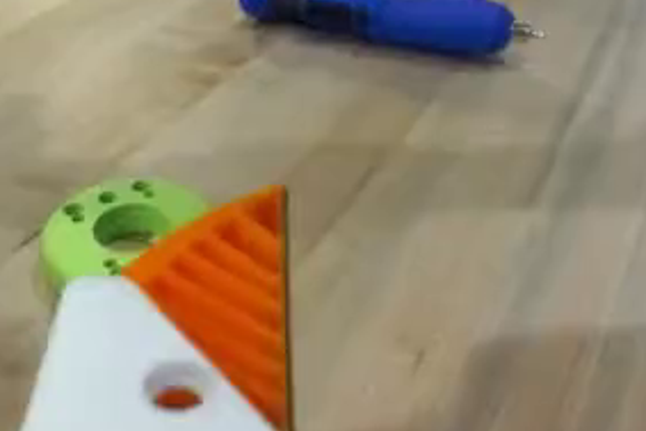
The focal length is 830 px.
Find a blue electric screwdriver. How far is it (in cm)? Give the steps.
Location: (450, 23)
Endpoints: (239, 0), (539, 32)
Span in pixels = √((539 − 239)² + (32 − 0)²) = 302 px
Physical span ≈ 23.4 cm
Depth = focal length × physical span ÷ span in pixels = 830 × 23.4 ÷ 302 = 64.3 cm
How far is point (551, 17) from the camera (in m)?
0.674
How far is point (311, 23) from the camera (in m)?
0.638
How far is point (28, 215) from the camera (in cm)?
46.1
